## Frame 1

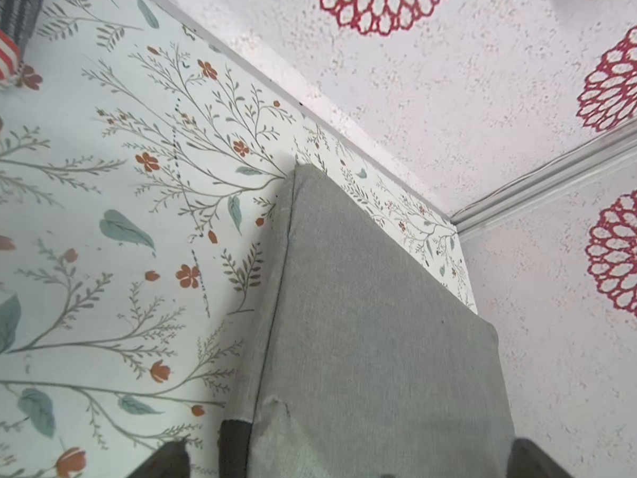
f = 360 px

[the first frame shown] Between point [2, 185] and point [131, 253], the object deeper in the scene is point [131, 253].
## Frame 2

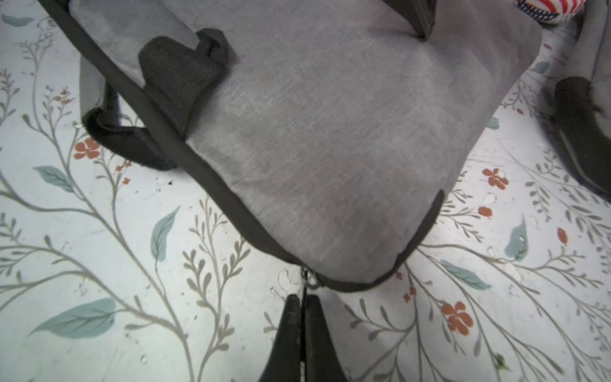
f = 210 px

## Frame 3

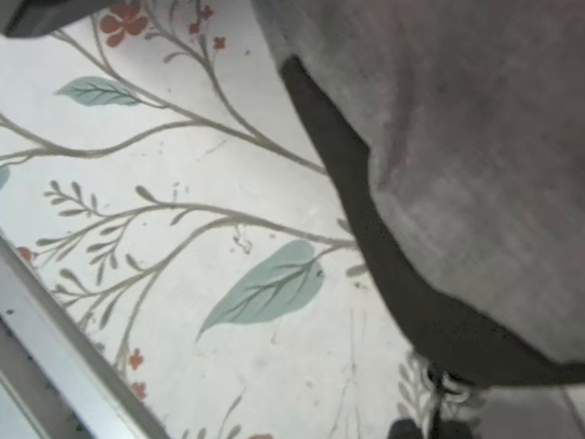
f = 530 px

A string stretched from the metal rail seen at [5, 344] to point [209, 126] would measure 7.7 centimetres.
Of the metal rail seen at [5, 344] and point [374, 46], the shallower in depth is point [374, 46].
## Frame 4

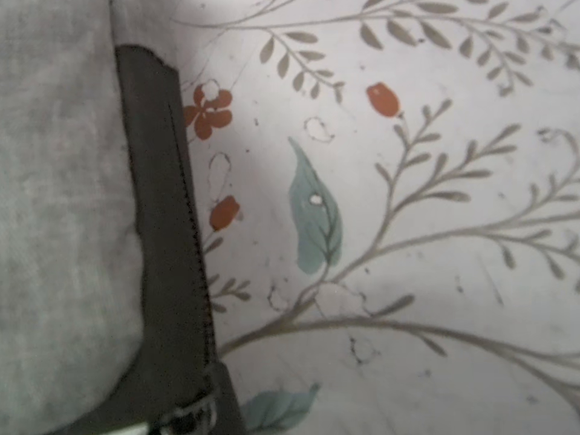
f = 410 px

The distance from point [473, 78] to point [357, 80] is 2.6 centimetres.
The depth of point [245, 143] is 11.3 centimetres.
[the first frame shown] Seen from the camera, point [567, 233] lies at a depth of 56.8 centimetres.
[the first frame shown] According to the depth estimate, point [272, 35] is 40.5 centimetres from the camera.
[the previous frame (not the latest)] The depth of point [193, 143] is 15.5 centimetres.
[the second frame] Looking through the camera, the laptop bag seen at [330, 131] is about 11.7 centimetres away.
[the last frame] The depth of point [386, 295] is 10.2 centimetres.
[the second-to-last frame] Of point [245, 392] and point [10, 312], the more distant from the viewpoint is point [10, 312].
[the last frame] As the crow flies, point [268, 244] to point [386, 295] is 2.9 centimetres.
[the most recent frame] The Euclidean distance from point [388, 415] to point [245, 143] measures 6.7 centimetres.
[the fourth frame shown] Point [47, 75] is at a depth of 7.9 centimetres.
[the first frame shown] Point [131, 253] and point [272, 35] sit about 28.6 centimetres from each other.
